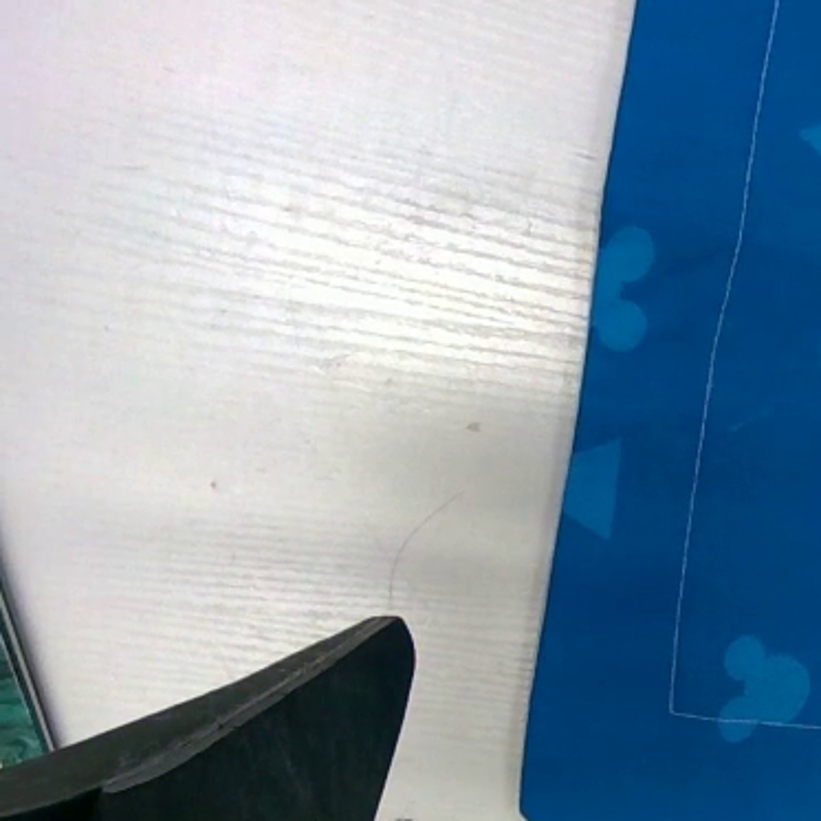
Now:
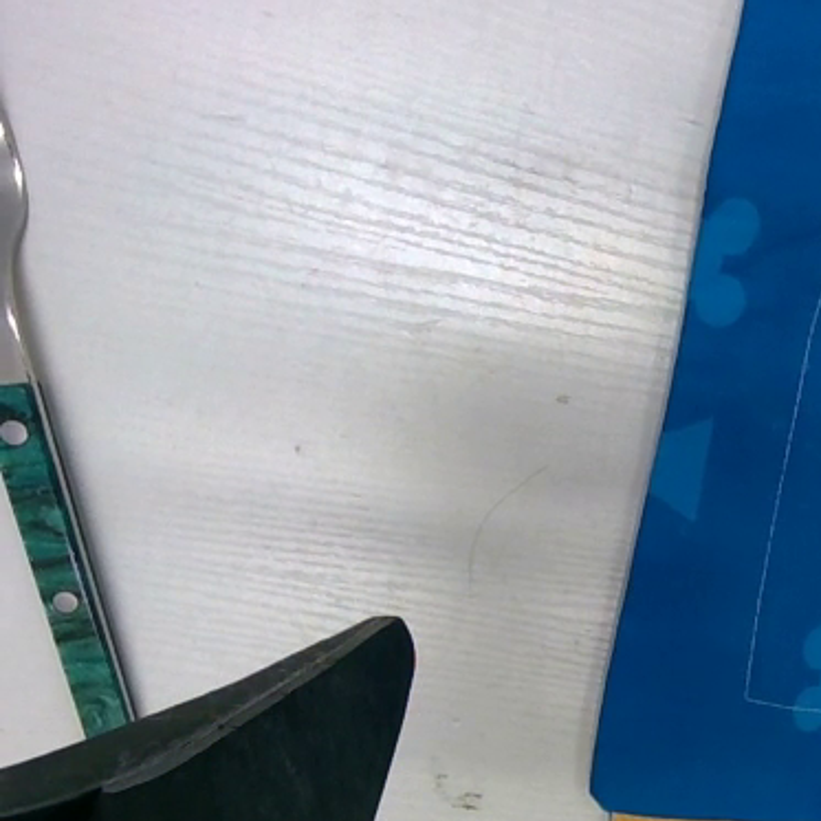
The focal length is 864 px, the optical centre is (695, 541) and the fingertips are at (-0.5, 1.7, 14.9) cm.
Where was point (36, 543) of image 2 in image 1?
out of view
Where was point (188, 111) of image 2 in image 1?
[91, 162]
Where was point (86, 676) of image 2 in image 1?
[6, 718]
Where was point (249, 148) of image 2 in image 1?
[154, 196]
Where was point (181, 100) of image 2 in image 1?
[84, 152]
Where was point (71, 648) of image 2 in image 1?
out of view
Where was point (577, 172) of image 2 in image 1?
[477, 208]
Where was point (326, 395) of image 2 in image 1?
[240, 431]
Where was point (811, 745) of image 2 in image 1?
[738, 755]
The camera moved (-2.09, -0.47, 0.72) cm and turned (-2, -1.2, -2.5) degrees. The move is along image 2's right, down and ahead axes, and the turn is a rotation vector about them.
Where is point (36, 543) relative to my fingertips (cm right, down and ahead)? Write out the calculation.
Same point in image 1: out of view, so can't triangulate
Depth: about 22.3 cm
Right of the camera: about -17.3 cm
Down from the camera: about 0.0 cm
From the fingertips = (right, down, depth) - fingertips = (-17.3, 0.0, 22.3) - (-0.5, 1.7, 14.9) = (-16.8, -1.7, 7.4) cm
Between the fingers? no
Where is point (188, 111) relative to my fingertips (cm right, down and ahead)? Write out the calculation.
Same point in image 1: (91, 162)
Lens distortion: small
Corrected for the turn = (91, 162) rotated by (2, 1.2, 2.5) degrees = (126, 105)
Disparity in x = 126 - 188 = -62 px
Pixels from centre = 126 - 695 = -569 px
Depth = (focal length * move right - pixels from centre * move ahead) / disparity = (864 * (-2.09) - (-569) * 0.72) / (-62) = (-1805.76 - (-409.68)) / (-62) = -1396.08 / (-62) = 22.5 cm
Right of the camera: about -13.4 cm
Down from the camera: about -11.4 cm
From the fingertips = (right, down, depth) - fingertips = (-13.4, -11.4, 22.5) - (-0.5, 1.7, 14.9) = (-12.9, -13.1, 7.6) cm
Between the fingers? no
